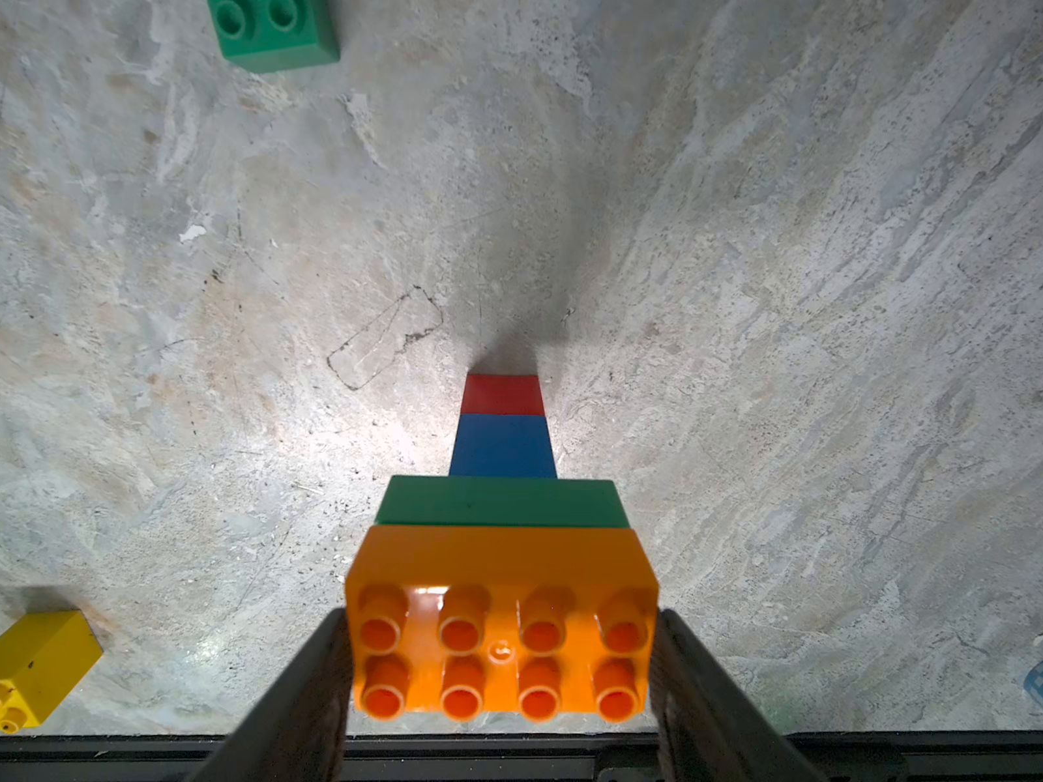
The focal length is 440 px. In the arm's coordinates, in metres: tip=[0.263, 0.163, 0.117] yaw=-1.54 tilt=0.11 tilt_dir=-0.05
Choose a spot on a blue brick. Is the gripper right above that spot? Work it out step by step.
Blue brick: at (502, 446)
Going straight down, the gripper lands at: (501, 636)
Gap right in the picture ≈ 0.000 m
Gap up in the picture ≈ 0.009 m
Picture right, in the arm's axes = (cos(yaw), sin(yaw)) = (cos(-1.54), sin(-1.54)) = (0.031, -1.000)
Picture up, in the arm's axes = (-sin(yaw), cos(yaw)) = (1.000, 0.031)
Move = gap right * picture right + gap up * picture up = 0.000 * (0.031, -1.000) + 0.009 * (1.000, 0.031) = (0.009, 0.000) m
Target = tip + move = (0.263, 0.163) + (0.009, 0.000) = (0.272, 0.163) m
Distance to move = sqrt(0.009^2 + 0.000^2) = 0.009 m
Lined up (within 0.02 m)? 0.009 < 0.02, so yes
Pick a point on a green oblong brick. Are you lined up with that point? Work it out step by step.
Green oblong brick: at (441, 500)
Going straight down, the gripper lands at: (501, 636)
Gap right in the picture ≈ -0.014 m
Gap up in the picture ≈ 0.017 m
Picture right, in the arm's axes = (cos(yaw), sin(yaw)) = (cos(-1.54), sin(-1.54)) = (0.031, -1.000)
Picture up, in the arm's axes = (-sin(yaw), cos(yaw)) = (1.000, 0.031)
Move = gap right * picture right + gap up * picture up = -0.014 * (0.031, -1.000) + 0.017 * (1.000, 0.031) = (0.017, 0.015) m
Target = tip + move = (0.263, 0.163) + (0.017, 0.015) = (0.280, 0.178) m
Distance to move = sqrt(0.017^2 + 0.015^2) = 0.023 m
Lined up (within 0.02 m)? 0.023 >= 0.02, so no
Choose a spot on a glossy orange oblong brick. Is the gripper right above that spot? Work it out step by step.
Glossy orange oblong brick: at (519, 612)
Going straight down, the gripper lands at: (501, 636)
Gap right in the picture ≈ 0.003 m
Gap up in the picture ≈ 0.010 m
Picture right, in the arm's axes = (cos(yaw), sin(yaw)) = (cos(-1.54), sin(-1.54)) = (0.031, -1.000)
Picture up, in the arm's axes = (-sin(yaw), cos(yaw)) = (1.000, 0.031)
Move = gap right * picture right + gap up * picture up = 0.003 * (0.031, -1.000) + 0.010 * (1.000, 0.031) = (0.010, -0.003) m
Target = tip + move = (0.263, 0.163) + (0.010, -0.003) = (0.273, 0.160) m
Distance to move = sqrt(0.010^2 + (-0.003)^2) = 0.010 m
Lined up (within 0.02 m)? 0.010 < 0.02, so yes
